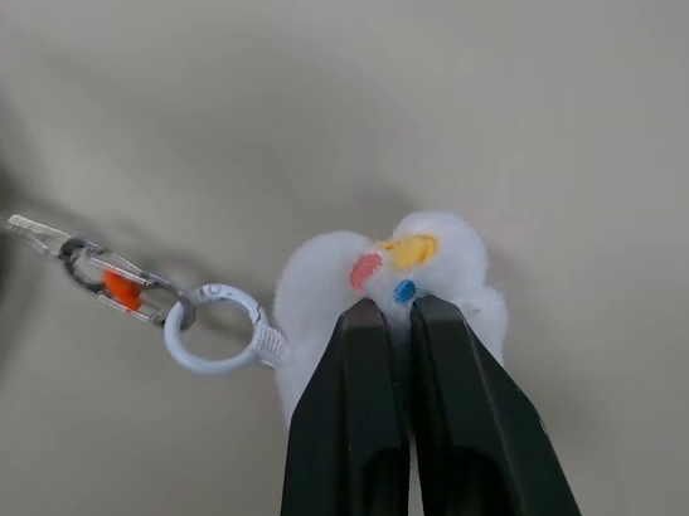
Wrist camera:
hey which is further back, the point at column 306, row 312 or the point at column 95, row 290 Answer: The point at column 95, row 290.
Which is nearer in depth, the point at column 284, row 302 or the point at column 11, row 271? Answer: The point at column 284, row 302.
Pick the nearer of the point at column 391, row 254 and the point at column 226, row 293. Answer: The point at column 391, row 254.
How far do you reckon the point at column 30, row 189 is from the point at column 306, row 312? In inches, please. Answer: 3.8 in.
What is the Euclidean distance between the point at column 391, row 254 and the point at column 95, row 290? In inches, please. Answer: 3.2 in.
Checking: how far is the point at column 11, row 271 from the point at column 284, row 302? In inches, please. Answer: 3.3 in.
